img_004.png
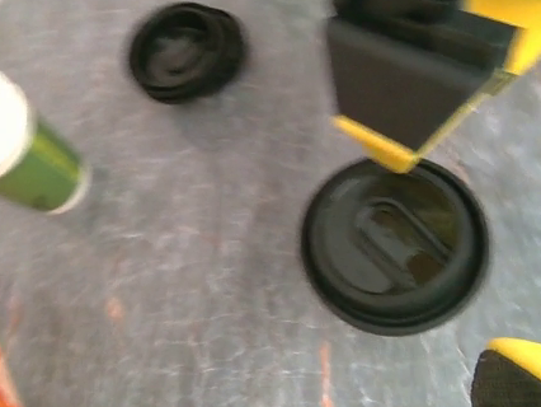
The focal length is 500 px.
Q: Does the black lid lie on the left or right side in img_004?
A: Left.
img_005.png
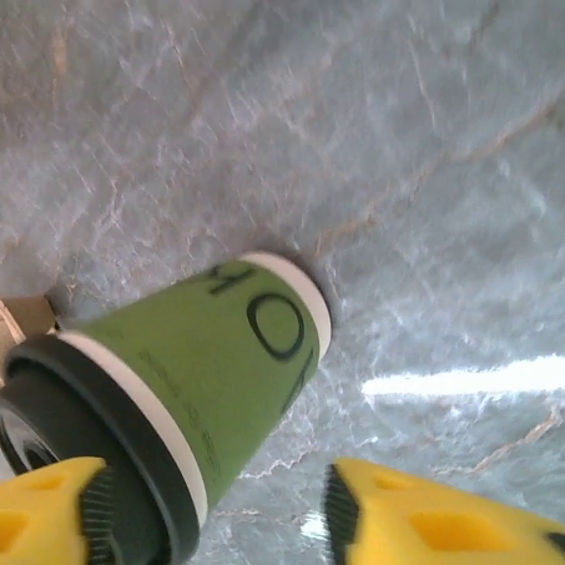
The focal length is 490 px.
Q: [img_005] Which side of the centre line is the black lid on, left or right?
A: Left.
